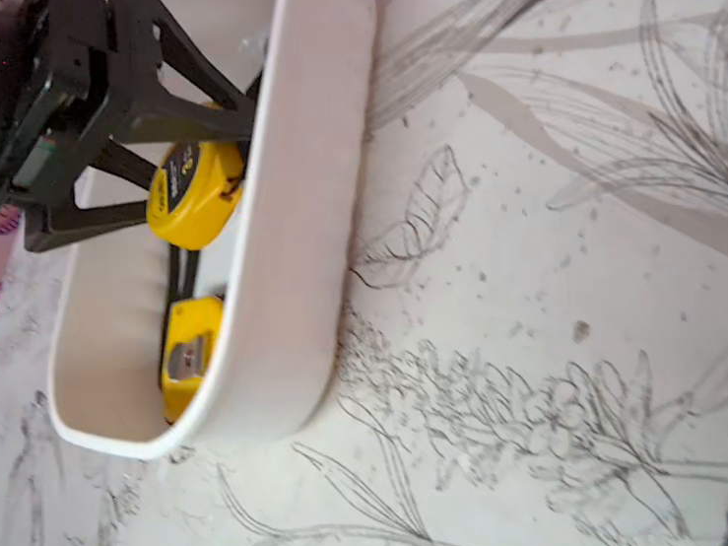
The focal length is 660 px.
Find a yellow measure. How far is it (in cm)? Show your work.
Location: (203, 170)
Opposite edges: (175, 244), (213, 142)
Size in pixels = sqrt((213 - 175)^2 + (244 - 142)^2) = 109 px
True size ≈ 4.7 cm
Distance from the camera = focal length * true size / size in pixels = 660 * 4.7 / 109 = 28.5 cm
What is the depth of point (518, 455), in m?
0.21
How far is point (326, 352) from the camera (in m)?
0.27
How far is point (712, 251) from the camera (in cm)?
18.6
